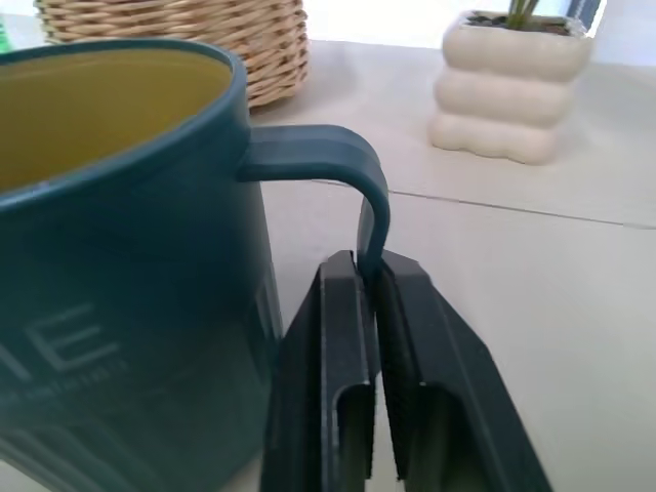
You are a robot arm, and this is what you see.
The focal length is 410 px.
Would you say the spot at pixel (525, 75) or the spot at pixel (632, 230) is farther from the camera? spot at pixel (525, 75)
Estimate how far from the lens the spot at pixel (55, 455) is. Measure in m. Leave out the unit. 0.080
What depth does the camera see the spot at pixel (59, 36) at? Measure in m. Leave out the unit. 0.253
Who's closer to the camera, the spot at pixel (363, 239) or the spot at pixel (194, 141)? spot at pixel (194, 141)
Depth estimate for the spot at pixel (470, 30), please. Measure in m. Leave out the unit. 0.246
